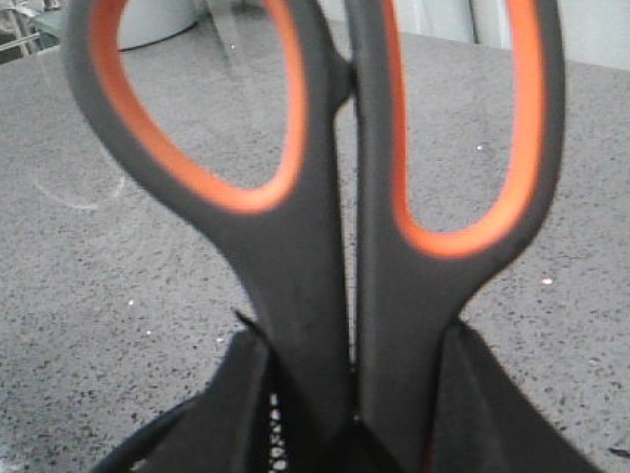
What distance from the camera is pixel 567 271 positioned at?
1.066 ft

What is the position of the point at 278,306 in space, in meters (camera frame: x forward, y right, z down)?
(0.101, -0.005, 0.010)

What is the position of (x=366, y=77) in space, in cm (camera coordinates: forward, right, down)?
(9.6, 0.7, -2.1)

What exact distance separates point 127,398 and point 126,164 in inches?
9.59

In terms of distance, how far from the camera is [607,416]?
9.88 inches

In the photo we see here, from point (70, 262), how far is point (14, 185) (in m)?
0.170

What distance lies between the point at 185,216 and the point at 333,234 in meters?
0.020

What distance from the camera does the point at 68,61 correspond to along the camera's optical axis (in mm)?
93

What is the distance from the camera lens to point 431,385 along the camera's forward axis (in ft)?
0.340

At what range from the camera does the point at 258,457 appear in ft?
0.293

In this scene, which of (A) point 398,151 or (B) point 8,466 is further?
(B) point 8,466

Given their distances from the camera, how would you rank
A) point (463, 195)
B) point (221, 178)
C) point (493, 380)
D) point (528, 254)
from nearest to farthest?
point (493, 380)
point (528, 254)
point (463, 195)
point (221, 178)

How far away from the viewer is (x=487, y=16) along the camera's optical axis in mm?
610

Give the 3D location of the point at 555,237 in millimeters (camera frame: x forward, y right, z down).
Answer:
(350, 118, 0)

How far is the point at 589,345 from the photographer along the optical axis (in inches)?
11.08

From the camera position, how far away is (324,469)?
107 millimetres

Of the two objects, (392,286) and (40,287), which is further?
(40,287)

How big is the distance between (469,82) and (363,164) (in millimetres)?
479

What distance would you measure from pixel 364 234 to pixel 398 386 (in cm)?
2.2

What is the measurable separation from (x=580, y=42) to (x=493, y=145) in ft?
0.481

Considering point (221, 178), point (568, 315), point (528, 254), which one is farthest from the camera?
point (221, 178)

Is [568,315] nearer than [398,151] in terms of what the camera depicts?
No

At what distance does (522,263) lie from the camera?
13.26 inches
